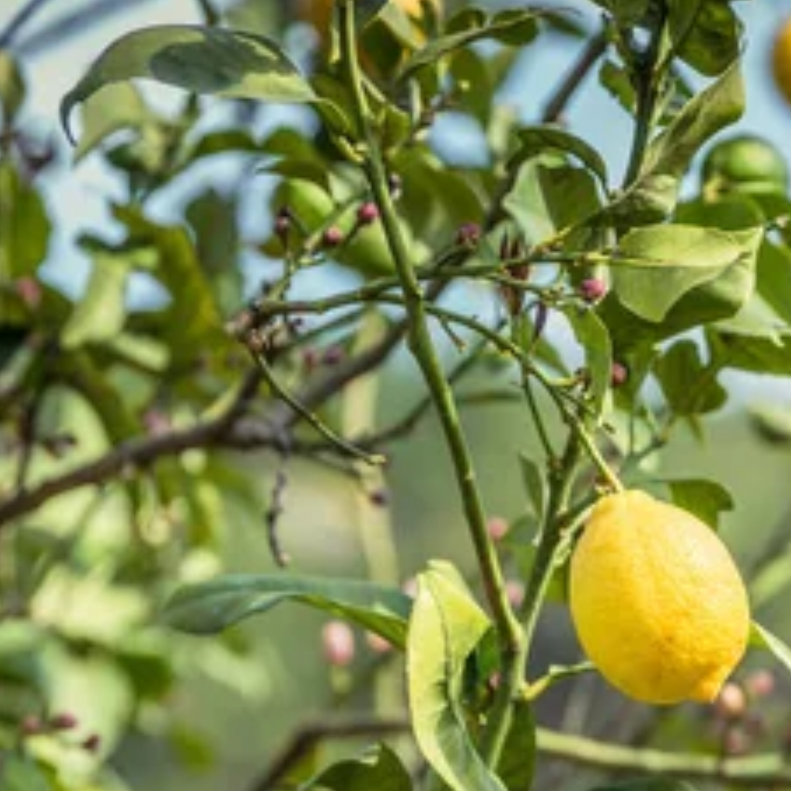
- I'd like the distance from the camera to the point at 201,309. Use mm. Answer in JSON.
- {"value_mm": 1399}
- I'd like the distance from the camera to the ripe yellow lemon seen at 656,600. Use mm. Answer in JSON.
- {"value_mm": 957}
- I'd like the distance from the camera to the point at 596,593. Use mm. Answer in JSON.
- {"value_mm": 961}
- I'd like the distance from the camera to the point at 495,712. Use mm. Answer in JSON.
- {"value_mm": 974}
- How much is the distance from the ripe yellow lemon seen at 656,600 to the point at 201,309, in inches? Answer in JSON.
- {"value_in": 20.5}
